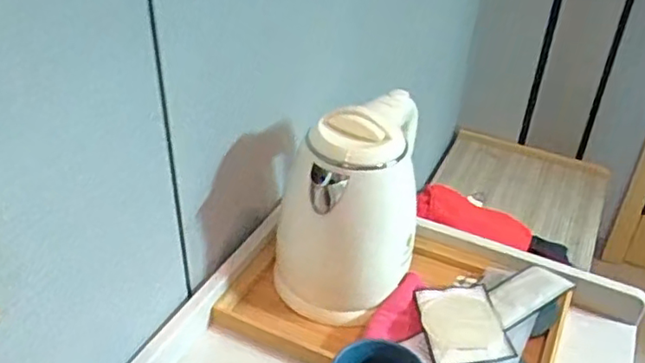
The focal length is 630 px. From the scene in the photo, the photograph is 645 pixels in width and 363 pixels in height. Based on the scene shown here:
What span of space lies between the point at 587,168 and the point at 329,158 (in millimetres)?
1222

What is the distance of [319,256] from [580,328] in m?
0.304

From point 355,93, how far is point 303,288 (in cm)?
95.0

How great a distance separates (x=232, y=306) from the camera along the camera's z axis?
646mm

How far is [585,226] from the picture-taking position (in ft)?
4.878

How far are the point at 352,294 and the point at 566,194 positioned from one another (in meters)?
1.029

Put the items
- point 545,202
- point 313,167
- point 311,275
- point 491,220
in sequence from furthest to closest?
point 545,202
point 491,220
point 311,275
point 313,167

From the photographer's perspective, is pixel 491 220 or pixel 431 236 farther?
pixel 491 220

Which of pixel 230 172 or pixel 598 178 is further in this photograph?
pixel 598 178

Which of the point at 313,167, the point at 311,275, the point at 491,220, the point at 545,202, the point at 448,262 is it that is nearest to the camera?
the point at 313,167

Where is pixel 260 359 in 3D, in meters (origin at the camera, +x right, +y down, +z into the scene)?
(-0.061, 0.173, 0.602)

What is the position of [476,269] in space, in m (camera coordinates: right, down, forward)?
(0.176, 0.100, 0.712)

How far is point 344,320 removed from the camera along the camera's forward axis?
2.098 feet

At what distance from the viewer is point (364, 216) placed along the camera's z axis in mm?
593

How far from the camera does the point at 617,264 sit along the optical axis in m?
1.878

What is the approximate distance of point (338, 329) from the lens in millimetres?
632

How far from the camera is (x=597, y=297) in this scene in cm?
66.4

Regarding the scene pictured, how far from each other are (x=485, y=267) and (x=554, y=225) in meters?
0.875

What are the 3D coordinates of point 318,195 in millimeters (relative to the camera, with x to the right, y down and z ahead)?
(-4, 13, 566)

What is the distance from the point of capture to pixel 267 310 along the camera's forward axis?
65.2 centimetres

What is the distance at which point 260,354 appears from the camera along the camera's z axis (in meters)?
0.603

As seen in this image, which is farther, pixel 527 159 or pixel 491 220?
pixel 527 159

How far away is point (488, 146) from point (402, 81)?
271mm
